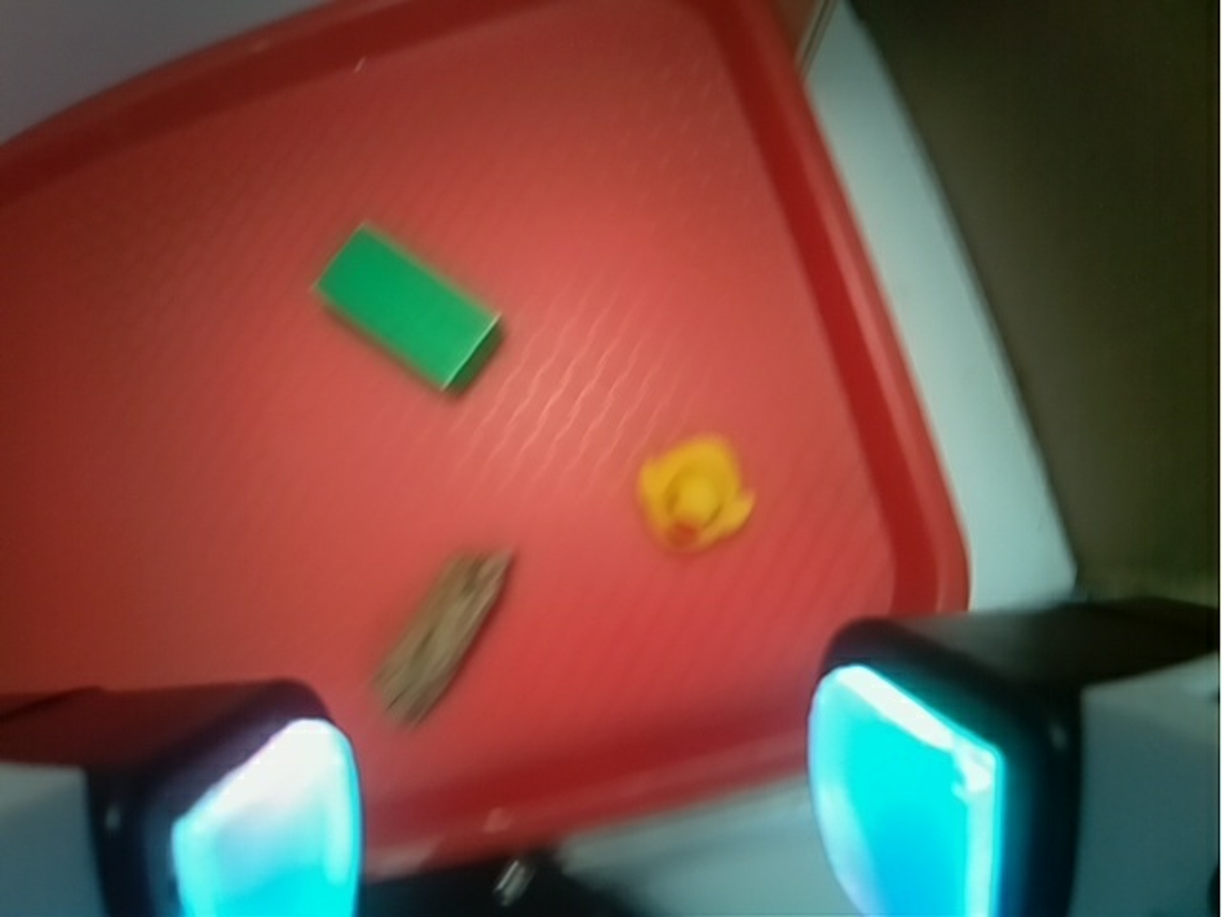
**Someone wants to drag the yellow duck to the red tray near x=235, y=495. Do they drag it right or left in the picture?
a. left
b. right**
a. left

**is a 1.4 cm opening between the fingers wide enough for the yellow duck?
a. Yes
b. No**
b. No

